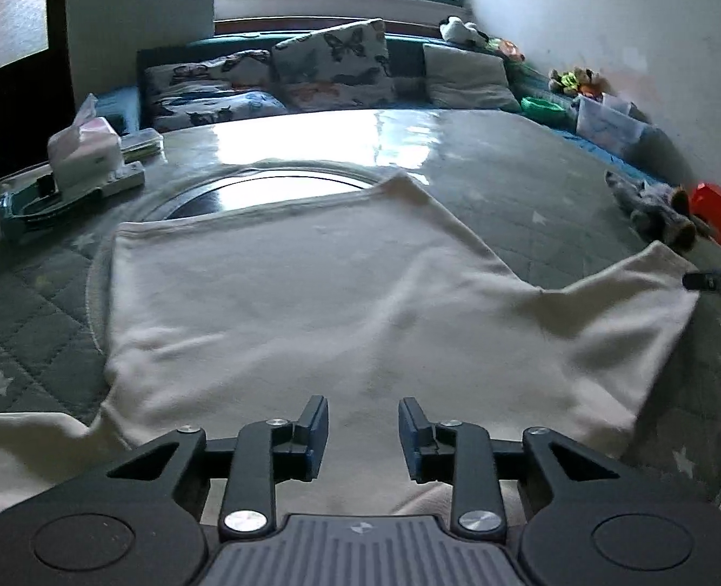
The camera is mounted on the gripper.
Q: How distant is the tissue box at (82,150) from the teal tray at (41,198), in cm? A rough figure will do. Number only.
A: 7
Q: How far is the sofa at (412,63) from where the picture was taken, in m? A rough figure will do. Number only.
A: 2.06
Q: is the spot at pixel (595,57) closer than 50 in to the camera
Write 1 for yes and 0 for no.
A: 0
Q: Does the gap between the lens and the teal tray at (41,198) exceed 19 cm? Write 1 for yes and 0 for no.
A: 1
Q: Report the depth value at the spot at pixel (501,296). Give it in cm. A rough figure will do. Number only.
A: 27
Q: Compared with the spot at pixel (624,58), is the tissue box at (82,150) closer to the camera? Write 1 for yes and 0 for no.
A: 1
